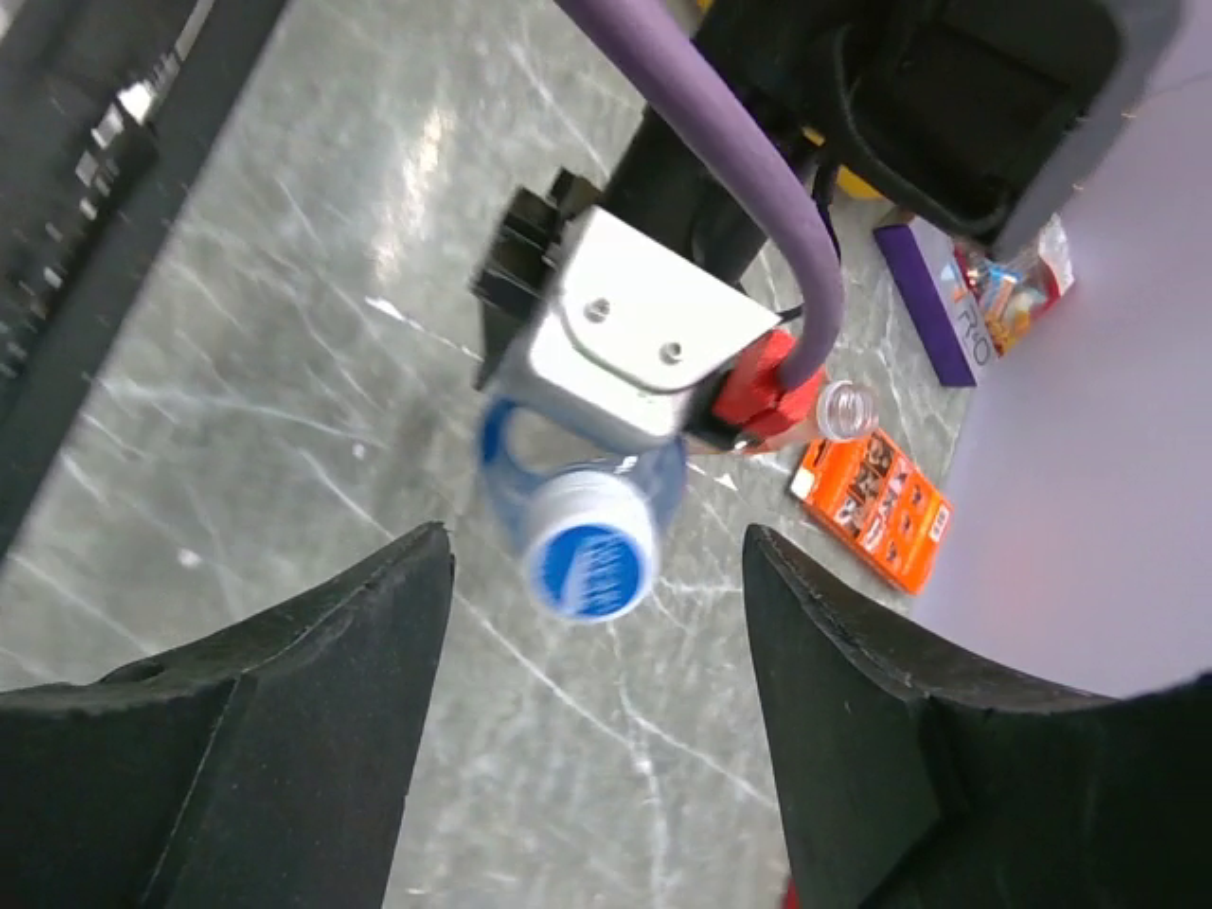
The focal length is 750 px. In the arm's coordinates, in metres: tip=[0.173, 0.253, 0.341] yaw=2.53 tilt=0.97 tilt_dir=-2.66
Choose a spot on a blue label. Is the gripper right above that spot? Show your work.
Blue label: pixel (591, 569)
Where the gripper would land: (553, 531)
Error right in the picture ≈ 0.009 m
Error up in the picture ≈ -0.009 m
Picture right, in the arm's axes = (cos(yaw), sin(yaw)) = (cos(2.53), sin(2.53)) = (-0.819, 0.574)
Picture up, in the arm's axes = (-sin(yaw), cos(yaw)) = (-0.574, -0.819)
Move = error right · picture right + error up · picture up = 0.009 · (-0.819, 0.574) + (-0.009) · (-0.574, -0.819) = (-0.002, 0.013) m
New position = tip + move = (0.173, 0.253) + (-0.002, 0.013) = (0.171, 0.266) m
Distance to move = √((-0.002)² + 0.013²) = 0.013 m
Lined up (within 0.02 m)? 0.013 < 0.02, so yes
